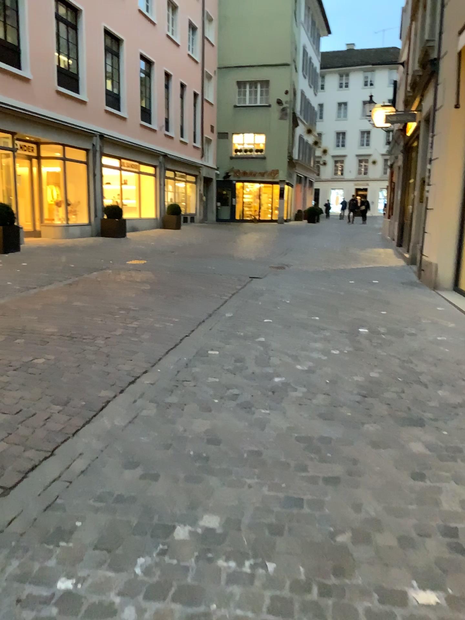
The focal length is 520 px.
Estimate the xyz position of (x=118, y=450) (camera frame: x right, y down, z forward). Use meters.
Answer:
(-0.58, 0.76, 2.67)

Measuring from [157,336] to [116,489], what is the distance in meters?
2.64

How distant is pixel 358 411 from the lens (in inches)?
125

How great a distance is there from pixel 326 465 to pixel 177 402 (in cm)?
118

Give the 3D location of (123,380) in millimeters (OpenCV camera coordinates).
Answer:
(-779, 556, 3721)

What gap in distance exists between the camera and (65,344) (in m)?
4.46

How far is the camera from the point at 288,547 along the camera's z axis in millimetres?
1909

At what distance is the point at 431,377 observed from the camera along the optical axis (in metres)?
3.79

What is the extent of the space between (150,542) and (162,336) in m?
3.04

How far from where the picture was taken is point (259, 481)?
237 cm

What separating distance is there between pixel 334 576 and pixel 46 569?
3.27 ft

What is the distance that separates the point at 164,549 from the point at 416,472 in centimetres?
126

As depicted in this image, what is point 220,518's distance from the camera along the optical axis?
210 centimetres

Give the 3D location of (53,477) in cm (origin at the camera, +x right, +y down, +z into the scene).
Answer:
(-83, 81, 241)

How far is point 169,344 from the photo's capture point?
4.68 meters

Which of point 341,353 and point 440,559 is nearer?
point 440,559

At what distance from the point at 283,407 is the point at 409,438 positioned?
789mm

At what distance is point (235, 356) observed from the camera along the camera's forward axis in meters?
4.37

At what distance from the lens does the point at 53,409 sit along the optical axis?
124 inches
